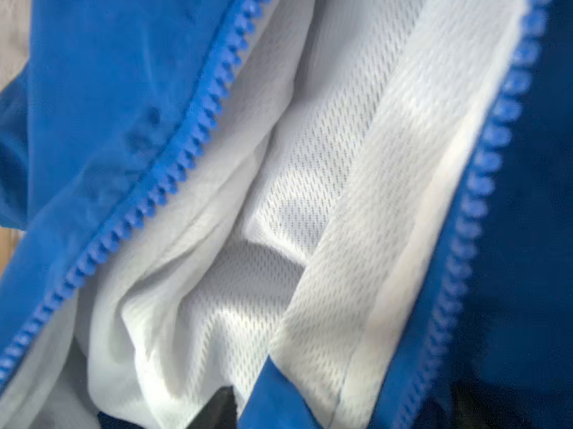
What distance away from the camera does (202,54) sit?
3.13 inches

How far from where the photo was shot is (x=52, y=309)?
0.338 ft

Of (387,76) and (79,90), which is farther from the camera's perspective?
(79,90)

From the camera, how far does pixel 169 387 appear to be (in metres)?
0.115

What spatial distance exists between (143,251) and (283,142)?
48 millimetres

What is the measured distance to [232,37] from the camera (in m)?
0.073

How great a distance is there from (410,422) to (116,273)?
0.087 m

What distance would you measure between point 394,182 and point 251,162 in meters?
0.040

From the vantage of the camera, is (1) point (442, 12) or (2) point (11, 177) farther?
(2) point (11, 177)

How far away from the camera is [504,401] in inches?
3.02

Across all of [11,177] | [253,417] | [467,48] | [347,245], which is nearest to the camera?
[467,48]

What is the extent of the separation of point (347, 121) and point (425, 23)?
2.5cm

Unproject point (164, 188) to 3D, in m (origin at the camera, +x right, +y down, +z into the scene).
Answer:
(-0.028, -0.006, 0.090)

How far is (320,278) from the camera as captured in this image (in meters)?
0.086

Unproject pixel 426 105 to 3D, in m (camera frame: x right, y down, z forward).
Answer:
(0.029, -0.021, 0.066)

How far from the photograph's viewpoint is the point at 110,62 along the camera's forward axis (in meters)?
0.098

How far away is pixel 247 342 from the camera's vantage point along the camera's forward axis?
0.104 meters

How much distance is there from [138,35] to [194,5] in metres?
0.019

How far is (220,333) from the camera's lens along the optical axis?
10.8 centimetres

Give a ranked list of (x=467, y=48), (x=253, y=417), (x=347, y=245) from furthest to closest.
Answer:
(x=253, y=417) > (x=347, y=245) > (x=467, y=48)

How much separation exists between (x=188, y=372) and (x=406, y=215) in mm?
83

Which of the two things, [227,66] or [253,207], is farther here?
[253,207]

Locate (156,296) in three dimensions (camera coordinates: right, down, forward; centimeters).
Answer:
(-3.6, 2.2, 10.9)
